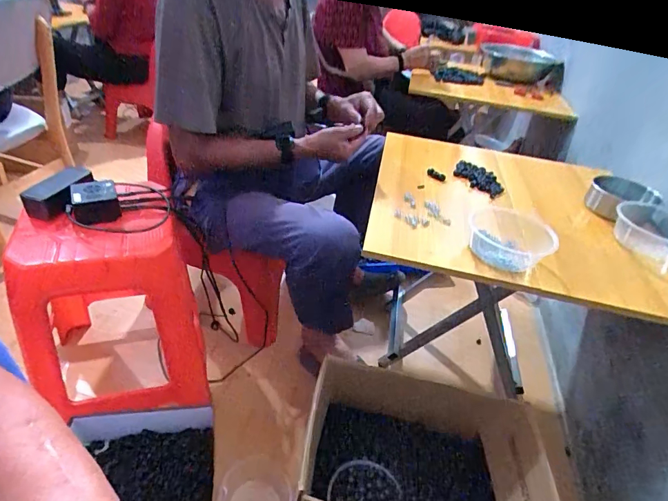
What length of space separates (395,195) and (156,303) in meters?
0.596

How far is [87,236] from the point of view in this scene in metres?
0.750

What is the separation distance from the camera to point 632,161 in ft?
5.396

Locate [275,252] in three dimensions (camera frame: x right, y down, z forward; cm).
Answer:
(-13.2, 0.5, 92.5)

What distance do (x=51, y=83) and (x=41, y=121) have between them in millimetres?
143

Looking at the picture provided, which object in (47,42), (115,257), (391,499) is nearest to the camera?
(115,257)

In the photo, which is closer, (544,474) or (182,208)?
(544,474)

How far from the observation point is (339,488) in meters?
0.835

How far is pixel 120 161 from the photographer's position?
2.349 metres

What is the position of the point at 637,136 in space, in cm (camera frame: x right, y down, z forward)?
(103.2, -39.0, 155.4)

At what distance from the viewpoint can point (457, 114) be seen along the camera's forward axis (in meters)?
2.115

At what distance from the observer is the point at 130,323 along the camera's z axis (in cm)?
125.5

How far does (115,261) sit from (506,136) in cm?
188.6

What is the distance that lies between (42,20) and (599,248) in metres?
1.652

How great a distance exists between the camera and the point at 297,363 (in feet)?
3.698

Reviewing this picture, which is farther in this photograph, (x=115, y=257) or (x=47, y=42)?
(x=47, y=42)

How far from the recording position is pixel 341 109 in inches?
43.98

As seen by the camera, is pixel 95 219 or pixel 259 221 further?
pixel 259 221

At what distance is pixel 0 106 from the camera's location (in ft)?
4.455

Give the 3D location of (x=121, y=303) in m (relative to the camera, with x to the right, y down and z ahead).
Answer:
(-0.662, 0.167, 1.251)

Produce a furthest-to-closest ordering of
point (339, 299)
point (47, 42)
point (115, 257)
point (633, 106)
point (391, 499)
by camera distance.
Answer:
point (633, 106) > point (47, 42) > point (339, 299) > point (391, 499) > point (115, 257)

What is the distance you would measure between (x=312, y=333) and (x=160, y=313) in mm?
418

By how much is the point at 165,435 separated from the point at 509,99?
174.0cm
